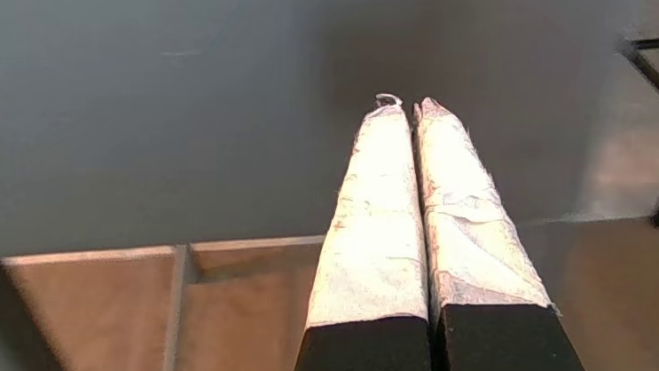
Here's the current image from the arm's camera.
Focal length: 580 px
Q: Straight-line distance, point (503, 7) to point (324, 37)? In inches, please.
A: Approx. 2.6 in.
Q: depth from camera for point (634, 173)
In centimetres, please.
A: Approx. 105.3 cm.
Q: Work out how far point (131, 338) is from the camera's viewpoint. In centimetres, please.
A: Approx. 90.1 cm.
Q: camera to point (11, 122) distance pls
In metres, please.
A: Approx. 0.237 m.
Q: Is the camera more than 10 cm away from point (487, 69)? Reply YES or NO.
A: YES.
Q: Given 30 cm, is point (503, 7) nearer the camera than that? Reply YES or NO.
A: YES.
